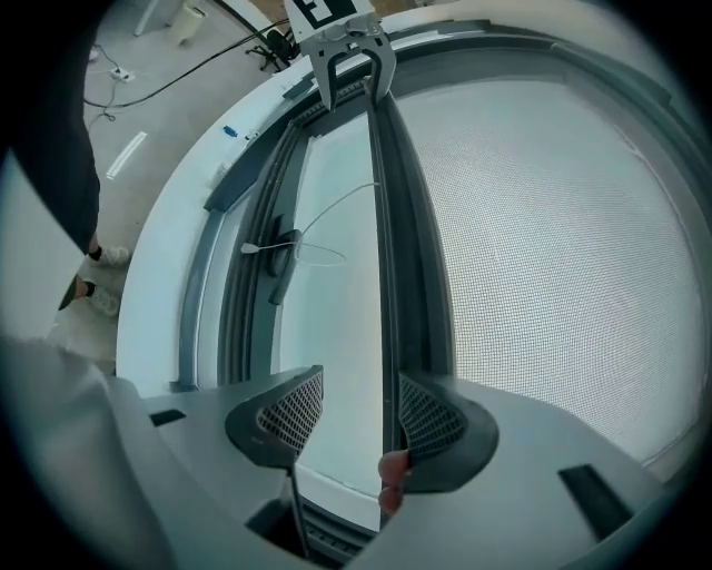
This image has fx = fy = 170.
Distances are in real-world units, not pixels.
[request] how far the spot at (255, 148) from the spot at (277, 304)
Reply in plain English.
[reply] The straight-line distance between the spot at (255, 148) and the spot at (277, 304) is 60 cm.
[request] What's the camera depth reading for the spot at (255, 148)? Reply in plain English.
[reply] The spot at (255, 148) has a depth from the camera of 43 cm.
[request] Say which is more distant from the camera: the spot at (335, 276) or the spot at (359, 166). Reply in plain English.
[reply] Of the spot at (335, 276) and the spot at (359, 166), the one farther from the camera is the spot at (359, 166).
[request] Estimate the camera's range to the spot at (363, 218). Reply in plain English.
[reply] The distance from the camera to the spot at (363, 218) comes out to 23 cm.
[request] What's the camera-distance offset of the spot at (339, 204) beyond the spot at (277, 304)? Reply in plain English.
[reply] The offset in depth of the spot at (339, 204) relative to the spot at (277, 304) is 5 cm.
